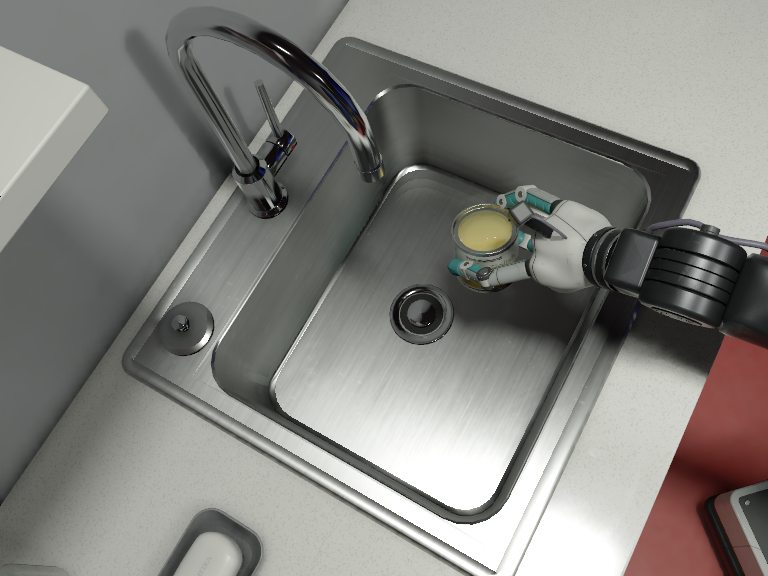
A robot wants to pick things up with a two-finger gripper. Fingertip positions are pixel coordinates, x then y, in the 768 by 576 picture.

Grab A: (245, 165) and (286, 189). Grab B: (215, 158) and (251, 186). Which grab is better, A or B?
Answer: A

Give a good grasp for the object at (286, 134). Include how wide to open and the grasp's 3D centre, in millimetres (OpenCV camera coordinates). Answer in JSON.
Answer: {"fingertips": [[250, 155], [284, 182]], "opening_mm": 62, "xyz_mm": [-141, -143, 841]}

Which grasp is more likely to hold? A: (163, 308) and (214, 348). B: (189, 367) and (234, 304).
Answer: A

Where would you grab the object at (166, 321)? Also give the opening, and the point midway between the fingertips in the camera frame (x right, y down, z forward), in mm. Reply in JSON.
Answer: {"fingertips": [[162, 358], [212, 300]], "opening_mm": 90, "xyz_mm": [-235, 49, 834]}

